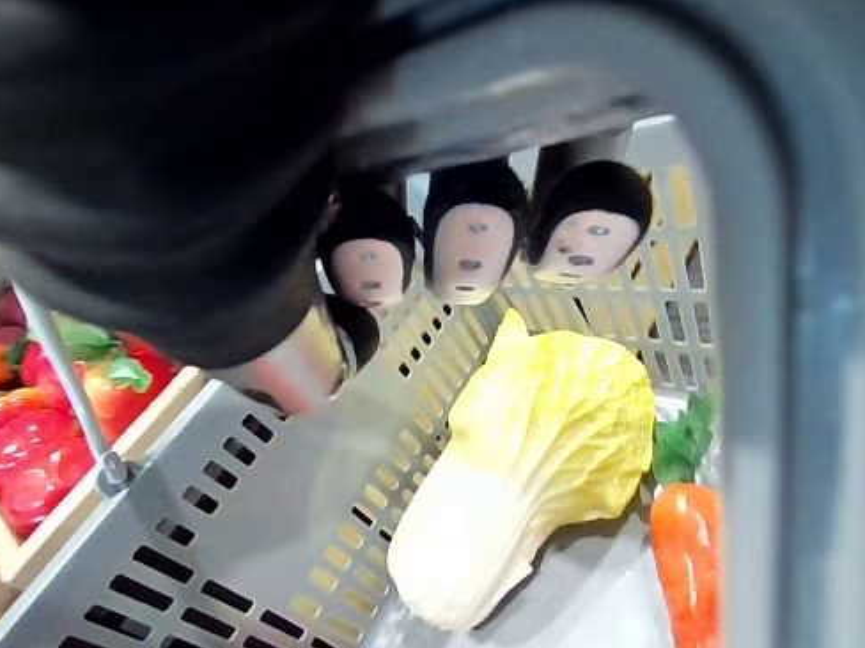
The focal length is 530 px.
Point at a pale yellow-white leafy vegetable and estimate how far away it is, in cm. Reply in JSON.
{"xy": [548, 452], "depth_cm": 25.9}
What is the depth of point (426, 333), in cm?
31.3
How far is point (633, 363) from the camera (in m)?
0.268
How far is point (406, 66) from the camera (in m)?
0.060
